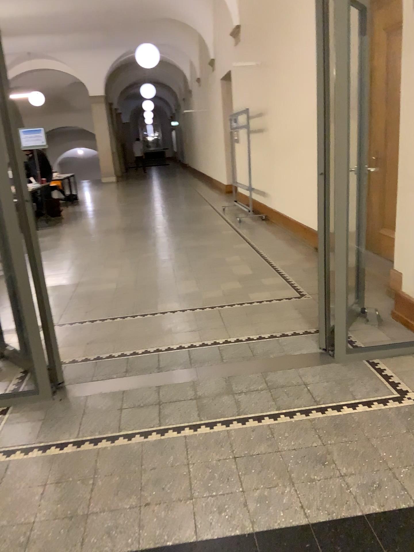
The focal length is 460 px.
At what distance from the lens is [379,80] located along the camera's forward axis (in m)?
4.43

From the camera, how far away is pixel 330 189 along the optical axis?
8.11ft

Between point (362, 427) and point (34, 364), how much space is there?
5.74ft

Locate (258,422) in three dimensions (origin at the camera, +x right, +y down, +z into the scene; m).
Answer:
(0.25, 0.74, 2.21)

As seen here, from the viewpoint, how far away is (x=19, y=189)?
2408 millimetres

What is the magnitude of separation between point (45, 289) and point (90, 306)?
4.90 feet

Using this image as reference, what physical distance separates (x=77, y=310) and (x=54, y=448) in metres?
1.92

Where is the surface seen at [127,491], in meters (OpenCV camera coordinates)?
(-0.32, 0.89, 1.84)

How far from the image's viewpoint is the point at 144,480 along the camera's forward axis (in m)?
1.89

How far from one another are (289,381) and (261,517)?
97 cm

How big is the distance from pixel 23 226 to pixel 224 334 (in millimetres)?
1525

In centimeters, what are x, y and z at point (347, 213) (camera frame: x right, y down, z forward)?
(77, -31, 250)

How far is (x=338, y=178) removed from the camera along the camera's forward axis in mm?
2447

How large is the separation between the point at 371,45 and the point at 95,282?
351cm

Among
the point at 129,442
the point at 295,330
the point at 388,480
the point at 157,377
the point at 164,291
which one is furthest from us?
the point at 164,291

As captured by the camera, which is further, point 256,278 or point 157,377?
point 256,278

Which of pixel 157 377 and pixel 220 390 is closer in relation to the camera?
pixel 220 390

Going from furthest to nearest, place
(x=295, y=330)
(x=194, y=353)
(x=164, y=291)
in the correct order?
(x=164, y=291) > (x=295, y=330) > (x=194, y=353)

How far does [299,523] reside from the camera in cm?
163

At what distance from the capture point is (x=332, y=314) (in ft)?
8.73

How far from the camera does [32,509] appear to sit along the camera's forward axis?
179 cm

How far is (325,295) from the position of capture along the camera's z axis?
2658mm

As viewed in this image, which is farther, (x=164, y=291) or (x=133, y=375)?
(x=164, y=291)
